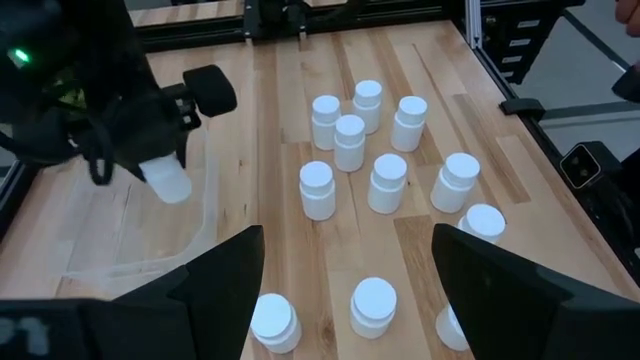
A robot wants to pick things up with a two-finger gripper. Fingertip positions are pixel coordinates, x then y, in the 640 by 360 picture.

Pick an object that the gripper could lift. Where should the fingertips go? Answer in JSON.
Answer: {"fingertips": [[292, 193], [343, 188]]}

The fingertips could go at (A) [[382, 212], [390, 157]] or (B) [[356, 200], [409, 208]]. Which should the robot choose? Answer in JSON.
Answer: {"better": "A", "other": "slips"}

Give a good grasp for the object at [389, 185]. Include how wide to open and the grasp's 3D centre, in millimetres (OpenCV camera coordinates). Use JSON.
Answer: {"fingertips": [[361, 178], [412, 188]], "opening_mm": 59, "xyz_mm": [75, 0, 378]}

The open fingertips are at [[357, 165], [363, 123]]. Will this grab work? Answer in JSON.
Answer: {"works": true}

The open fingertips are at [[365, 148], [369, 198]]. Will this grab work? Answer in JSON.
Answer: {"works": false, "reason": "finger_hits_object"}

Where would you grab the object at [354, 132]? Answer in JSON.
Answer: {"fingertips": [[327, 141], [371, 142]]}

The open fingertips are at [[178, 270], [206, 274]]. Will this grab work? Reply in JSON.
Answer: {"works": false, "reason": "misses"}

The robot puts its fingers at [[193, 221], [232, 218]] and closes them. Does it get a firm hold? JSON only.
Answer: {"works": true}

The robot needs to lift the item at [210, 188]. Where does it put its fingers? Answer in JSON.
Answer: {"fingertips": [[200, 214], [225, 216]]}

